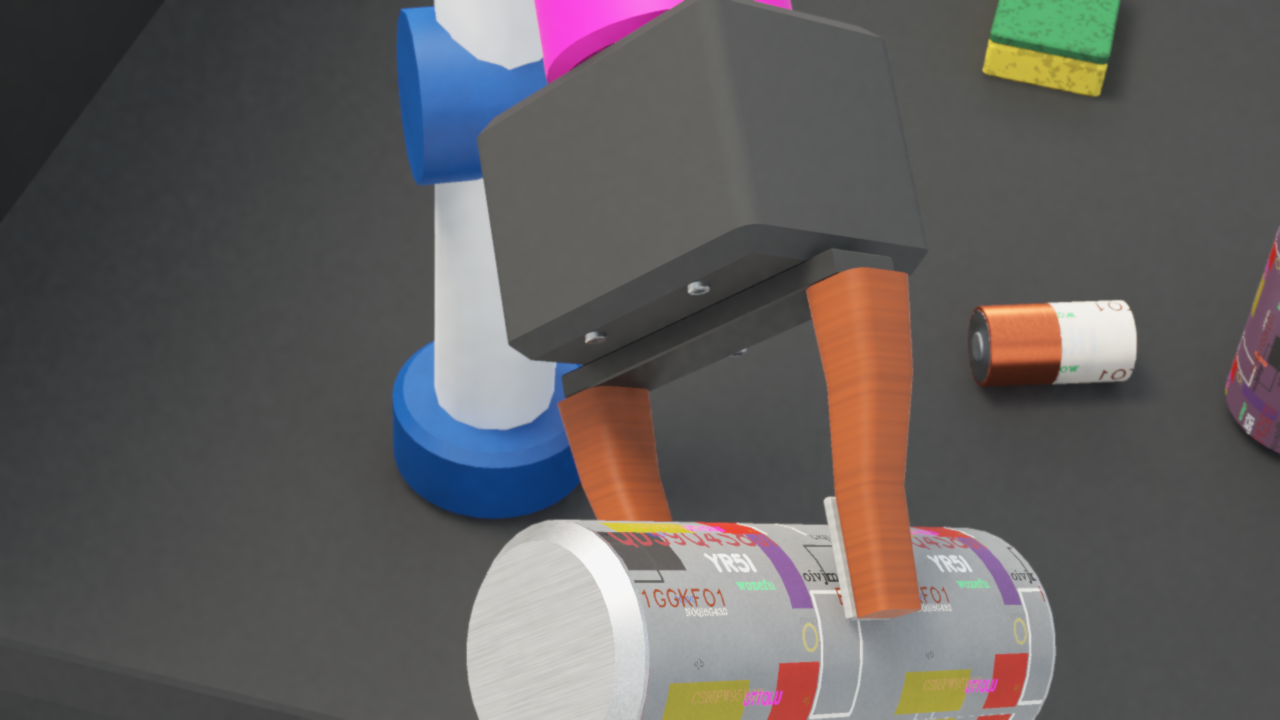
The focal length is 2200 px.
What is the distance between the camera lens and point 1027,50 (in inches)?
41.54

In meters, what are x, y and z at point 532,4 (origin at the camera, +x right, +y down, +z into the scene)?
(-0.034, -0.114, 0.702)

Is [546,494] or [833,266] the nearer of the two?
[833,266]

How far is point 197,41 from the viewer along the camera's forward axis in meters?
1.047

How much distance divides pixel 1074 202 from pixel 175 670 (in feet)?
1.523

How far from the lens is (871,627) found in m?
0.456

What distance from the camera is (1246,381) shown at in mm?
879

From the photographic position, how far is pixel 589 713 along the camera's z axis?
416 millimetres

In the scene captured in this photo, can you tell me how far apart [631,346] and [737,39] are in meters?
0.078

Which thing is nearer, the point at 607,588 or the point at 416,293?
the point at 607,588

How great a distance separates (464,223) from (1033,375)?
0.263m

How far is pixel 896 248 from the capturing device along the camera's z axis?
478 mm

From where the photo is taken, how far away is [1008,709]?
490mm

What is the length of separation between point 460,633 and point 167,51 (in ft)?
1.258

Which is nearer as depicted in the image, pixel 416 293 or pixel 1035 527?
pixel 1035 527

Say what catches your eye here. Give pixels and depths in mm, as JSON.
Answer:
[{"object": "can", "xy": [750, 628], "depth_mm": 432}]

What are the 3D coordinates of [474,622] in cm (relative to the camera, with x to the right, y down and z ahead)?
(-3.3, 5.3, 44.4)

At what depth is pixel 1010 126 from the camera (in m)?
1.040
